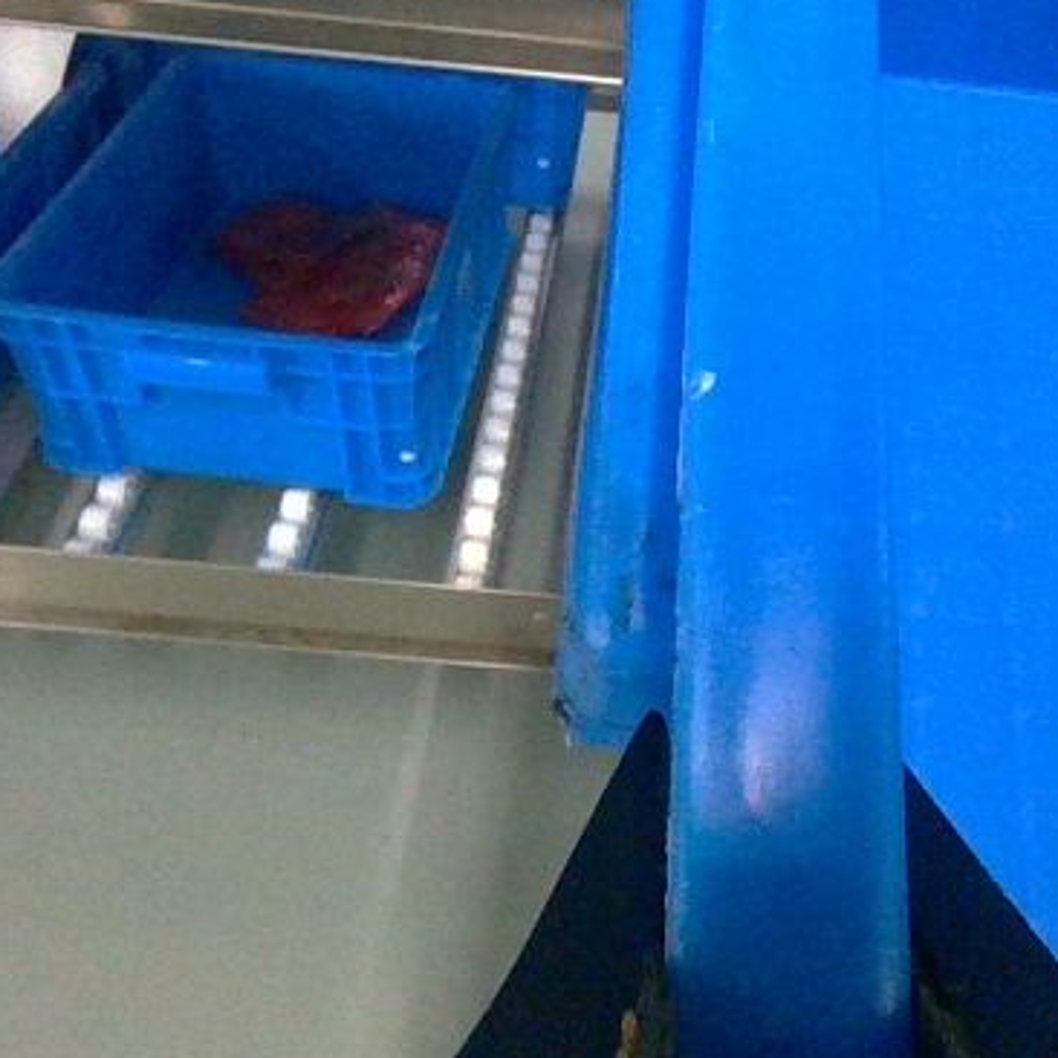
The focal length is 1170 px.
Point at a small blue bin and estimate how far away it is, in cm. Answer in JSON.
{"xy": [160, 177], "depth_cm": 99.2}
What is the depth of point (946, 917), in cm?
7.4
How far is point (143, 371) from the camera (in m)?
0.812
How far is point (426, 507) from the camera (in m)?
0.932
